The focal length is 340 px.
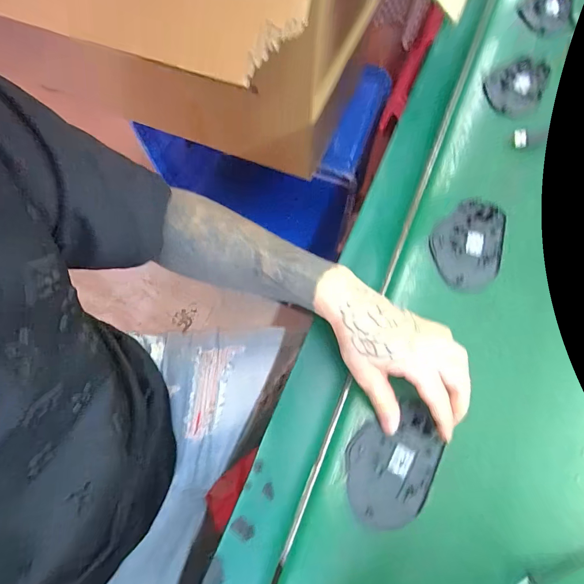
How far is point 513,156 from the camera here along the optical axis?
41.3 centimetres

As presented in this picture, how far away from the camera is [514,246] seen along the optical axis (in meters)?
0.370

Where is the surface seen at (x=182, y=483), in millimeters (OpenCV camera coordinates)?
(-142, 250, 437)

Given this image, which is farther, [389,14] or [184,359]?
[389,14]

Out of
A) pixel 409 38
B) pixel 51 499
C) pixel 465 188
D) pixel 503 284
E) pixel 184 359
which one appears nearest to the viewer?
pixel 51 499

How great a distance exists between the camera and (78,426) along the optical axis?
0.266 metres

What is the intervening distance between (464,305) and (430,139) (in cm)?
21.5

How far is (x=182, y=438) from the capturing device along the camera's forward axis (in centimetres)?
44.3

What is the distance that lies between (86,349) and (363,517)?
0.870 ft

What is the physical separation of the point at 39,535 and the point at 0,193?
0.795 ft

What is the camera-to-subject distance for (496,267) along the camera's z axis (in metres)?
0.364

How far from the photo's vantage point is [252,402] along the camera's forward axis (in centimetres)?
50.5

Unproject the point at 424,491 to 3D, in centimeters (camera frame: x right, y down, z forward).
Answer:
(11.5, 17.3, 29.1)

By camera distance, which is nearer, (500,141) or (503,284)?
(503,284)

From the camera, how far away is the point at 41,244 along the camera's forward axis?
0.188 meters

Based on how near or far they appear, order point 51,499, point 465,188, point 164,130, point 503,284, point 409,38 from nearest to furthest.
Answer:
point 51,499 → point 503,284 → point 465,188 → point 164,130 → point 409,38

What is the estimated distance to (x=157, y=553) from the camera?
0.412m

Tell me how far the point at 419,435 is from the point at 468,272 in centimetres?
17.8

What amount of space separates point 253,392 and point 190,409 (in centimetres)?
9.5

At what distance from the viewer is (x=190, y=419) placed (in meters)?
0.453

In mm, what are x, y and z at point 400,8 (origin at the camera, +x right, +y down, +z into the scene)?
(360, -943, 1115)

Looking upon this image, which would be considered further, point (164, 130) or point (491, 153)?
point (164, 130)

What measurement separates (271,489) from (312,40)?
1.850 feet
